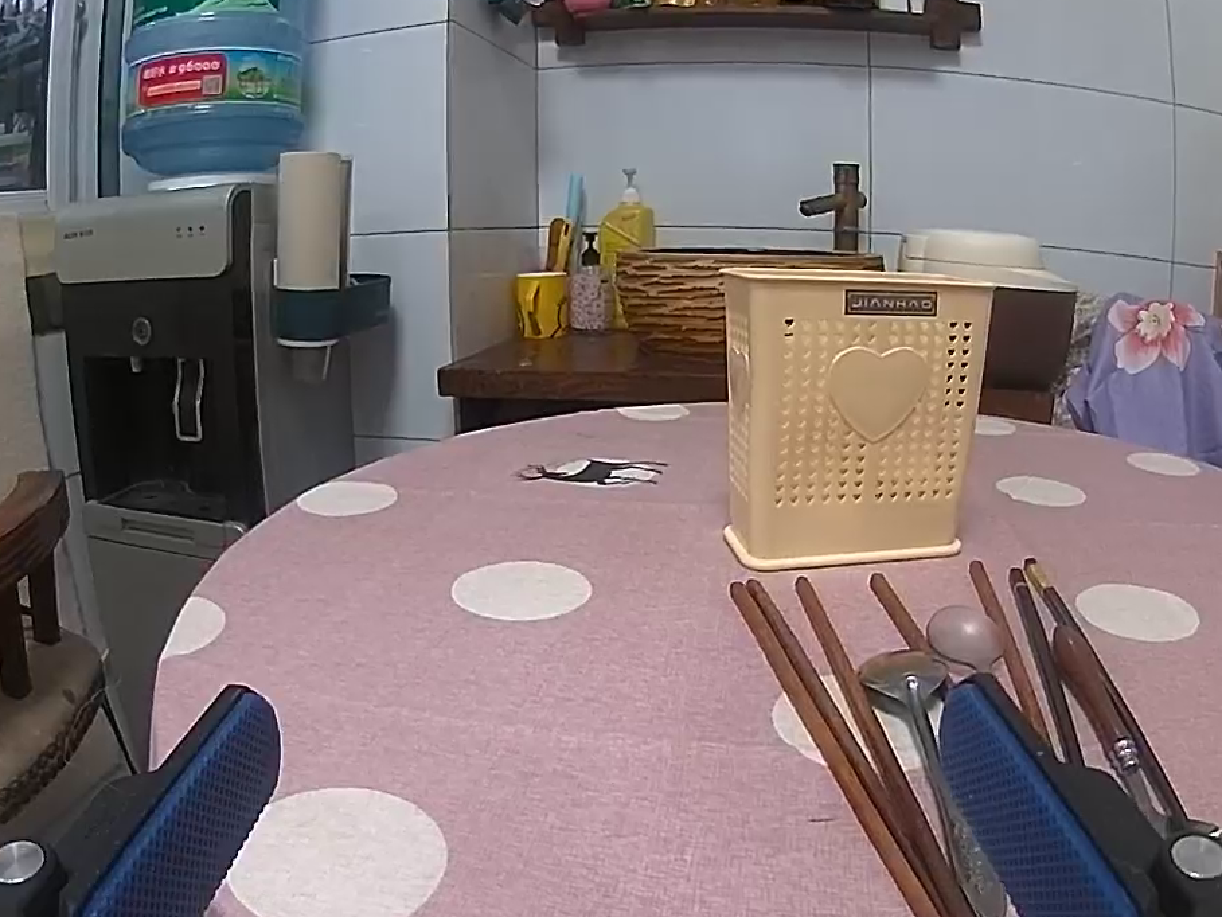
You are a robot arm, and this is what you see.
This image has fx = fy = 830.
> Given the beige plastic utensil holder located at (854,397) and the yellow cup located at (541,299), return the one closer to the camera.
The beige plastic utensil holder
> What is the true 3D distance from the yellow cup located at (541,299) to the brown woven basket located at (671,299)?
About 327 mm
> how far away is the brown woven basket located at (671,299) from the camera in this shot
About 1049 mm
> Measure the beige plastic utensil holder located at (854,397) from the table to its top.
About 147 mm
